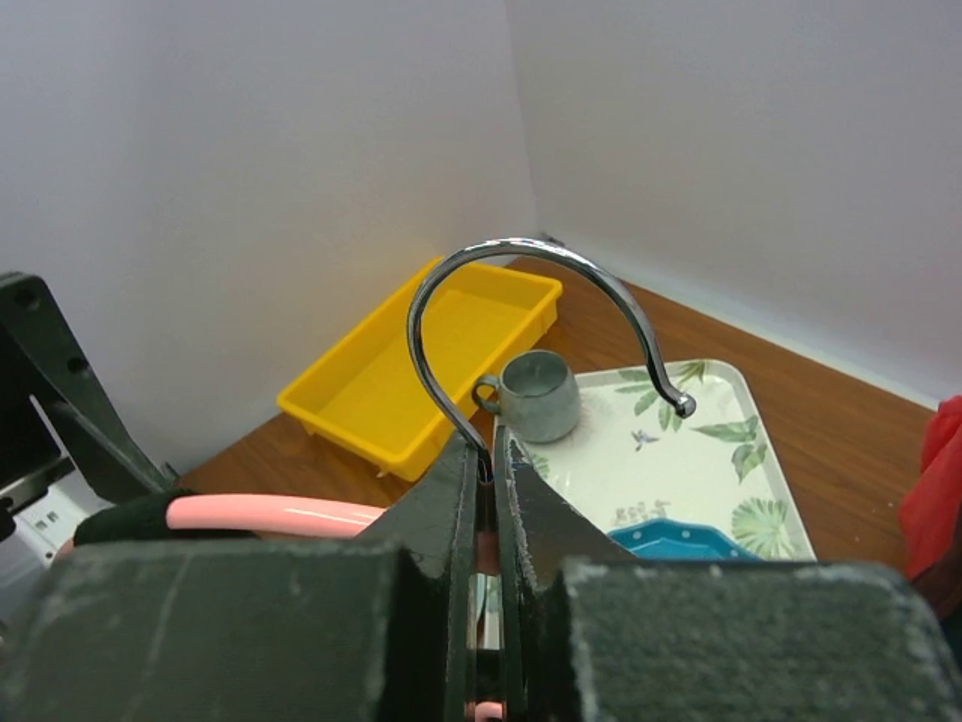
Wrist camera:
Input: If a reach ended at the grey mug instead of the pink bar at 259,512, which way must the arm go to fix it, left or right?
[1] left
[2] right
Output: 1
Input: Using a depth slice that isolates whichever of the grey mug and the pink bar is nearer, would the slice contain the pink bar?
[1] yes
[2] no
Output: 1
Input: If motion from the grey mug's position to the pink bar's position continued one more equal step, would it end up to the right or left of the pink bar?
[1] right
[2] left
Output: 2
Input: If the pink bar were picked up and set down right beside the grey mug, would it have moved mostly toward the camera or away from the camera?
[1] away from the camera
[2] toward the camera
Output: 1
Input: If the blue plate at 659,533 were pushed sideways toward the image's nearest edge, would it go left or right?
[1] left
[2] right
Output: 2
